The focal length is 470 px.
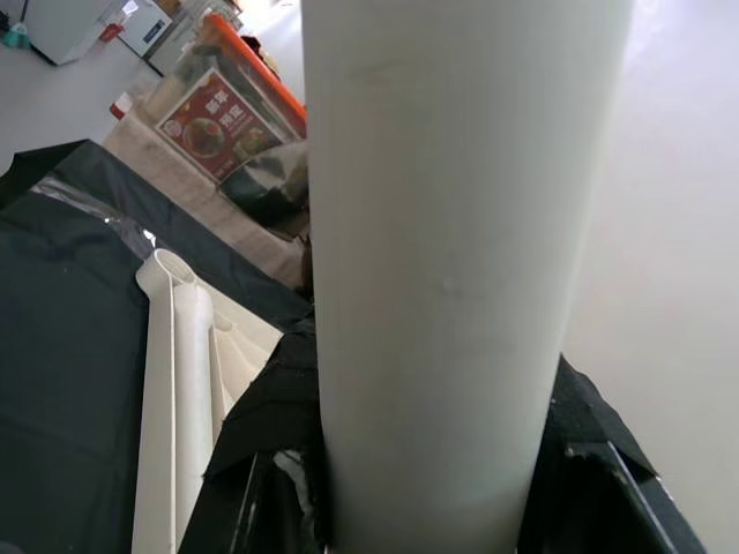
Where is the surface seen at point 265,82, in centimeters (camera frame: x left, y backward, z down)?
(24.8, -107.9, -45.4)

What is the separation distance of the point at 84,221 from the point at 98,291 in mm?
120

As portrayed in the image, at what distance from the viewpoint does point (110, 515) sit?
0.273 meters

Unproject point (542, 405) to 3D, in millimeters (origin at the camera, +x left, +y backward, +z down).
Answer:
(-21, -59, 16)

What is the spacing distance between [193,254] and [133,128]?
1.631 ft

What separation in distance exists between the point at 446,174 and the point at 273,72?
1.175 m

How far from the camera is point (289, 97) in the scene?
3.643 ft

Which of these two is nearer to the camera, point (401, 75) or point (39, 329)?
point (401, 75)

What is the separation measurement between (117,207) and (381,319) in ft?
2.116

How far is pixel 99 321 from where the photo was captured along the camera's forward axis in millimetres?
399

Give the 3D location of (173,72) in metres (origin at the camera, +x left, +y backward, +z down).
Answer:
(0.445, -1.044, -0.464)

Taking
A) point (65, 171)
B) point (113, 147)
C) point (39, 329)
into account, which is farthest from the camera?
point (113, 147)

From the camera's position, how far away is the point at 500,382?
0.054 m

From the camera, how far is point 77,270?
0.429 metres

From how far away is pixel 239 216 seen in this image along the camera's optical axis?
115.7 centimetres

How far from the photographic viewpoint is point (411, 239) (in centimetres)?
5.4

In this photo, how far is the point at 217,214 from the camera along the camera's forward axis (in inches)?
44.81

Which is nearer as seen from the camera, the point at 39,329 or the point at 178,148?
the point at 39,329

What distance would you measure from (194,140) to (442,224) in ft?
3.786

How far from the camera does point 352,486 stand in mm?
60

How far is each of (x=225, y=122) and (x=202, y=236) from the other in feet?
1.399

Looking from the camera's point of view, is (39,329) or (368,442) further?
(39,329)

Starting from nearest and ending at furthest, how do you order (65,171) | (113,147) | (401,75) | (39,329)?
(401,75) < (39,329) < (65,171) < (113,147)
